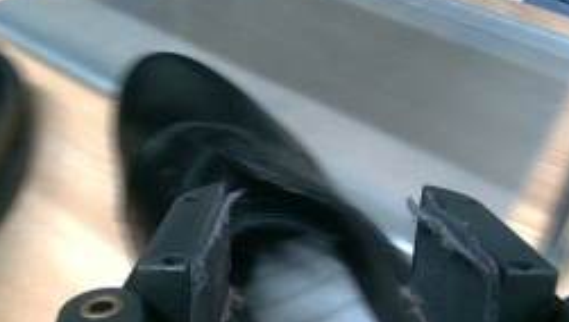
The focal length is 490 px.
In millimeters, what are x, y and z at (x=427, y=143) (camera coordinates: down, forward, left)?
(-11, 324, -92)

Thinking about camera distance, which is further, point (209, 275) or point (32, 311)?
point (32, 311)

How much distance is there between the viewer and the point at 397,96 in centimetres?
35.7

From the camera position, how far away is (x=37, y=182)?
0.285 metres

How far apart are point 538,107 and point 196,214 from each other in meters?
0.335

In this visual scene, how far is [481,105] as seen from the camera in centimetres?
35.5

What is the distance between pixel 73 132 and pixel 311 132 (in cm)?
15.3

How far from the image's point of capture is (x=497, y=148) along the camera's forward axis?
0.324 m

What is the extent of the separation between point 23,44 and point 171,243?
360 mm

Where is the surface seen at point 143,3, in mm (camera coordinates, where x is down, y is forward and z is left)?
(-133, 426, 119)

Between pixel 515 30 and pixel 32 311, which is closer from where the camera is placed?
pixel 32 311

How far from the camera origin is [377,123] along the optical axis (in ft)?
1.100

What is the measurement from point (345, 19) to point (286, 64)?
3.29 inches

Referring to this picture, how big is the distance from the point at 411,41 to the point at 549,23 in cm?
13.0

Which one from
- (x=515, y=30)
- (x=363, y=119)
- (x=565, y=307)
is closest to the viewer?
(x=565, y=307)

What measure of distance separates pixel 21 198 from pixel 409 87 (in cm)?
26.6

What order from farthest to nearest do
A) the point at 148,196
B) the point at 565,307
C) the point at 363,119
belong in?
the point at 363,119
the point at 148,196
the point at 565,307

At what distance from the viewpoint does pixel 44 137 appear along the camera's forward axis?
311mm

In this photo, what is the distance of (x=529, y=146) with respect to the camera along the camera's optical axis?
0.328 metres

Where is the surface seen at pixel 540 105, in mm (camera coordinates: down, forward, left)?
(-39, 359, -182)

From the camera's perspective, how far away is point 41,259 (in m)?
0.249

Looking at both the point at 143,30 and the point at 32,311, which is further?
the point at 143,30

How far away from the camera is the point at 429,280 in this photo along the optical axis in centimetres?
10.2
